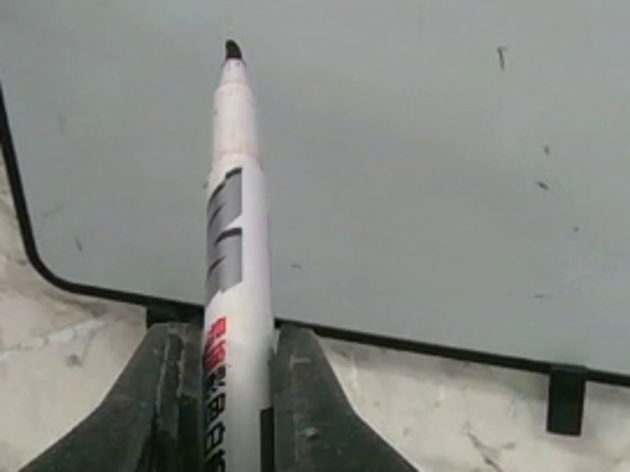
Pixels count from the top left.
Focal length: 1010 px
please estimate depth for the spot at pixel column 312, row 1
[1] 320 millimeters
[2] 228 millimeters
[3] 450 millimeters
[1] 320 millimeters

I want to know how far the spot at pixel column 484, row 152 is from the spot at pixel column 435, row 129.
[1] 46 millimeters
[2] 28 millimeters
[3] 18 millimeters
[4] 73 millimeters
[3] 18 millimeters

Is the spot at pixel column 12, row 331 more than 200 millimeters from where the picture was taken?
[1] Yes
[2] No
[1] Yes

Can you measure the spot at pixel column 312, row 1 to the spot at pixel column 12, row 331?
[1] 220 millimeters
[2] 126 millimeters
[1] 220 millimeters

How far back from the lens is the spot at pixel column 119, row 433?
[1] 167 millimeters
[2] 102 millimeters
[2] 102 millimeters

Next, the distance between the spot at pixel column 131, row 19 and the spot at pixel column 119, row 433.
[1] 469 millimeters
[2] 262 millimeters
[2] 262 millimeters

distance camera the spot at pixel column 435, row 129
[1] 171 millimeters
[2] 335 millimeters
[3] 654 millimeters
[2] 335 millimeters

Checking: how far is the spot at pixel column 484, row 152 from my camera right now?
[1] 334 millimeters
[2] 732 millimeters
[1] 334 millimeters

